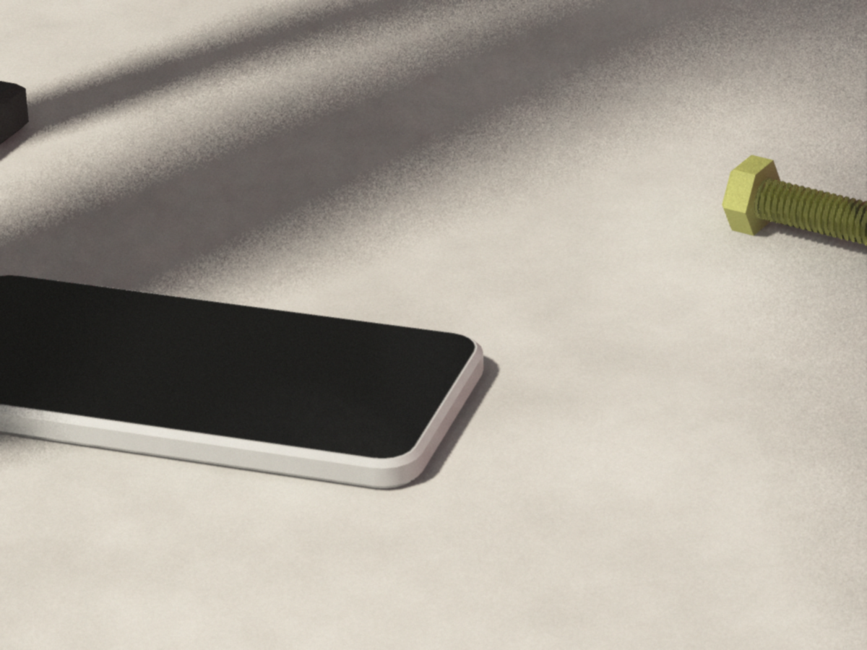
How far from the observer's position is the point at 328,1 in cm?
103.7

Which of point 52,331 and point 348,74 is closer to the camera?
point 52,331

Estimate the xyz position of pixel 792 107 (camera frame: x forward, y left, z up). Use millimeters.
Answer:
(957, -107, 65)

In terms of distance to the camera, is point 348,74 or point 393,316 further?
point 348,74

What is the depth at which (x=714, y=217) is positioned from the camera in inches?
35.22

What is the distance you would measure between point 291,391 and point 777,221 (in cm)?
16.0

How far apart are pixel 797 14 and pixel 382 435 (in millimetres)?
301

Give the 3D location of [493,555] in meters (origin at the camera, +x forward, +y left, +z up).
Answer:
(0.744, -0.014, -0.053)

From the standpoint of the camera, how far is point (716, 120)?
951 mm

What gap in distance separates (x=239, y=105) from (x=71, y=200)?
0.077 m

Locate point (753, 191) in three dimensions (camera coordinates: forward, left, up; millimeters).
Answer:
(876, -87, 36)

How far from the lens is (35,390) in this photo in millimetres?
801

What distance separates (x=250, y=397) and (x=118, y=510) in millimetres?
50

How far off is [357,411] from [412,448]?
0.023 metres

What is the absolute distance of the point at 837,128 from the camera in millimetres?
944

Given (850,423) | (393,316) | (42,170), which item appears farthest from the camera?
(42,170)

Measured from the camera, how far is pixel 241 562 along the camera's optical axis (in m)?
0.744

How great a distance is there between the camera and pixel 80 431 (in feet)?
2.589

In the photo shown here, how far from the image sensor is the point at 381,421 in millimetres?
783

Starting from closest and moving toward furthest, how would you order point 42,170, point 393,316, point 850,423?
point 850,423 → point 393,316 → point 42,170

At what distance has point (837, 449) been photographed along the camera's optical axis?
2.566ft

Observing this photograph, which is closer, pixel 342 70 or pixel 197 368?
pixel 197 368
